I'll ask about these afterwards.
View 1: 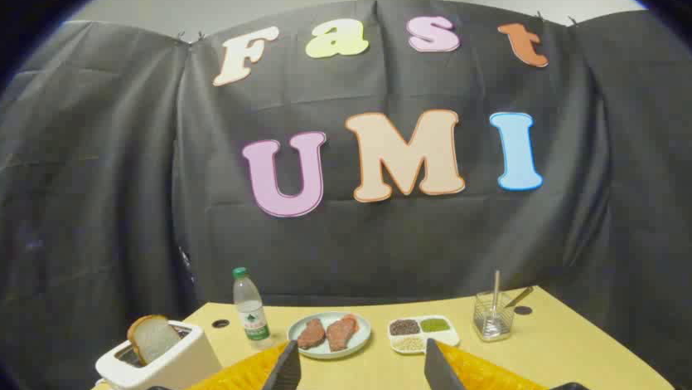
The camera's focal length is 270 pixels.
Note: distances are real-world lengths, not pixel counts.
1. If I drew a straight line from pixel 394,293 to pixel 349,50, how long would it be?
~990 mm
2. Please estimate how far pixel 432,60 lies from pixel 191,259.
~1180 mm
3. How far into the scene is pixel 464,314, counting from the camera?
~623 mm
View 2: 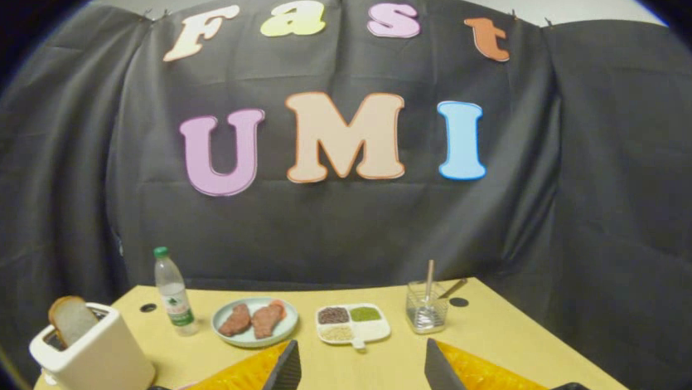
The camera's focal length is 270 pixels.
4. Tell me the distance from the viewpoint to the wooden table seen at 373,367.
~406 mm
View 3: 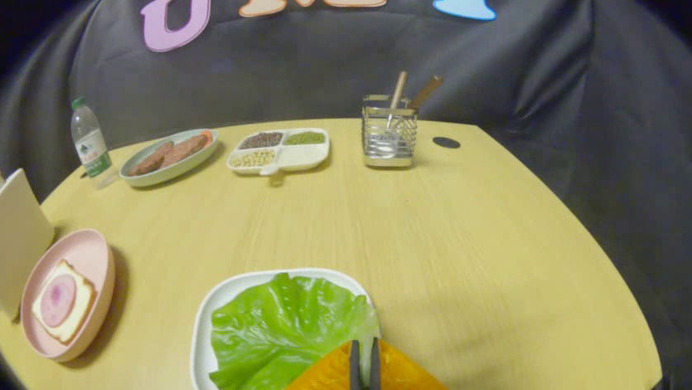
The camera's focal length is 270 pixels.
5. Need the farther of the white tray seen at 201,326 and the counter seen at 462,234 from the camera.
The counter
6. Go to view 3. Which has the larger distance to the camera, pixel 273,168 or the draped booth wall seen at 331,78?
The draped booth wall seen at 331,78
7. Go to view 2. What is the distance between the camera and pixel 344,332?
~512 mm
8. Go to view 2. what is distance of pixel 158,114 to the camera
~753 mm
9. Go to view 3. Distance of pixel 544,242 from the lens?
~270 mm
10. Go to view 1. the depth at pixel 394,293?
~843 mm
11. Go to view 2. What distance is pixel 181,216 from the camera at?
~793 mm
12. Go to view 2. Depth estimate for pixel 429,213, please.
~847 mm
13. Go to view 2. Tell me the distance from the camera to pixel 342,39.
~784 mm
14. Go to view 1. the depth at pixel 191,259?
~878 mm
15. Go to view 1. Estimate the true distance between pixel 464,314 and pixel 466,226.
~324 mm
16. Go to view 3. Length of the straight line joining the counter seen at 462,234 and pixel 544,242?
~116 mm
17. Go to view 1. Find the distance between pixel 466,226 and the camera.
~807 mm
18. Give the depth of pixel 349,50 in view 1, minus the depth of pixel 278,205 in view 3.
502 mm
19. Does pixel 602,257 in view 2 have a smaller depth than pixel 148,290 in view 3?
No
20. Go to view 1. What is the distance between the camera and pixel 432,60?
~810 mm
